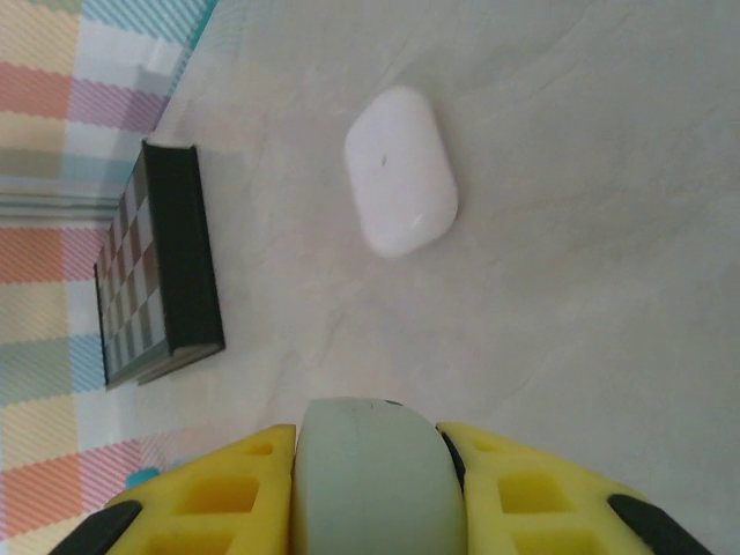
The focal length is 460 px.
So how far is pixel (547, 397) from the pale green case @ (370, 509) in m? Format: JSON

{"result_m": 0.100}

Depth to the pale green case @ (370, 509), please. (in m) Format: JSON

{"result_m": 0.059}

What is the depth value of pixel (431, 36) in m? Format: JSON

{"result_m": 0.171}

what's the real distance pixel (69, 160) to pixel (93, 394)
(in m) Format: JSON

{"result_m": 0.353}

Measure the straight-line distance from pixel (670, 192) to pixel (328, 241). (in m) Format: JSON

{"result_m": 0.155}

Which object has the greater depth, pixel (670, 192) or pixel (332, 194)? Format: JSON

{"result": "pixel (332, 194)"}

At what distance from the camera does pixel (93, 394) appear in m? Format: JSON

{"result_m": 0.699}

